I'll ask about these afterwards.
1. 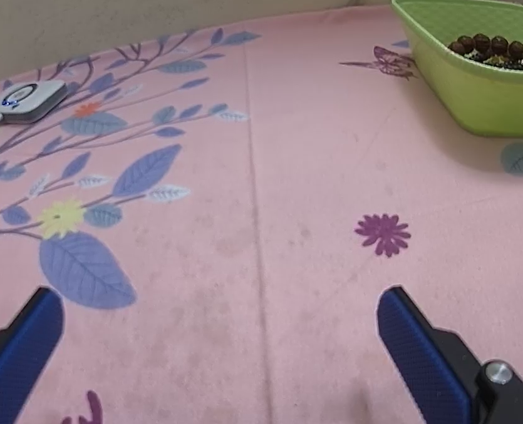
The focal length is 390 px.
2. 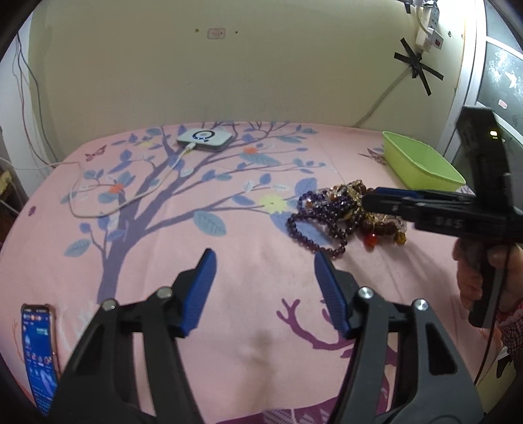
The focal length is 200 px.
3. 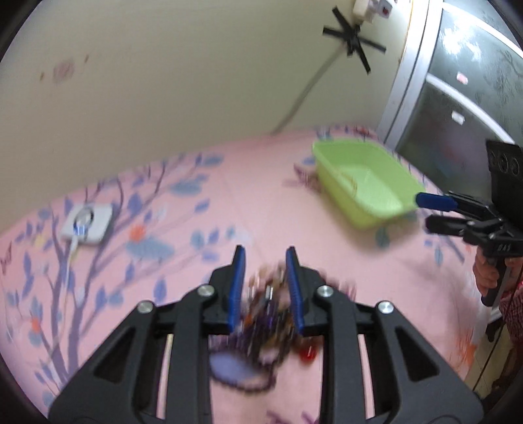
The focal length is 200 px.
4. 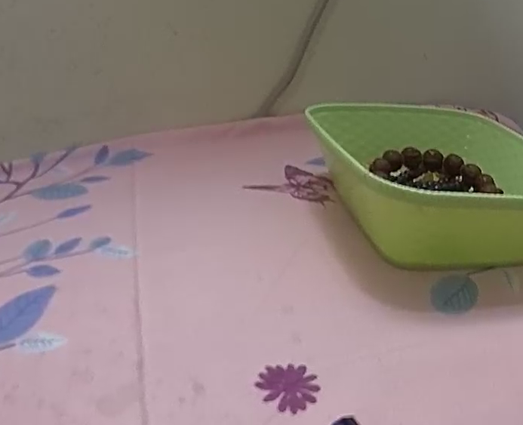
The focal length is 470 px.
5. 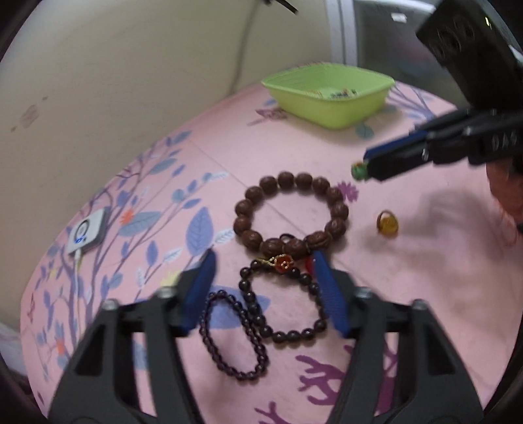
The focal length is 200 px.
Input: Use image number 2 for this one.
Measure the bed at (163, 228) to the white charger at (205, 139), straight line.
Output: 7.6 in
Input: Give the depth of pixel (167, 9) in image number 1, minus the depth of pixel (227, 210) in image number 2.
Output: 5.6 in
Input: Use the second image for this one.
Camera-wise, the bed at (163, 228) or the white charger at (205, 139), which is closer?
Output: the bed
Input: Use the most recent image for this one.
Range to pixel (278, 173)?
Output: 8.3 in
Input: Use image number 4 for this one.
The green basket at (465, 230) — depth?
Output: 9.2 in
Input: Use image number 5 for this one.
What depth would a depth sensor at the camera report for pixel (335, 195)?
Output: 6.4 in
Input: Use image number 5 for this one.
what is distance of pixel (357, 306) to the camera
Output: 2.7 in
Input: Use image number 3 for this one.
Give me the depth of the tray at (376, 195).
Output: 12.3 in
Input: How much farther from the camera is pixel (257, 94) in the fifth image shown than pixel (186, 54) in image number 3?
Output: 7.2 in
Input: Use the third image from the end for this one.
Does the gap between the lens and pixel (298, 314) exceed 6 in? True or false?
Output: false
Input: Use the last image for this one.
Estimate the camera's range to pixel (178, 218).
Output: 7.9 in
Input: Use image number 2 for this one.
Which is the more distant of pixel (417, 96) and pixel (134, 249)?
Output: pixel (417, 96)
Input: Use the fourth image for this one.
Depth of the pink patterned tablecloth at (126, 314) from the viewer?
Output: 8.5 in
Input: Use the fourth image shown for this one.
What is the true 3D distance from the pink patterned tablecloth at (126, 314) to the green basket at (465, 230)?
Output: 7.2 in
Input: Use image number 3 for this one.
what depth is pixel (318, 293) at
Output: 2.9 in
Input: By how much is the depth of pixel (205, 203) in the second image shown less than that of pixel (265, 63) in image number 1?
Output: 3.6 in
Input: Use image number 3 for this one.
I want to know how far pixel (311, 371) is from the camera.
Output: 5.4 in
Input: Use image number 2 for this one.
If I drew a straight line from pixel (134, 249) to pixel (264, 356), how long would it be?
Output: 6.3 in
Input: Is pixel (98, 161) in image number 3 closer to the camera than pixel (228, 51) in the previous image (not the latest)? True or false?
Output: true
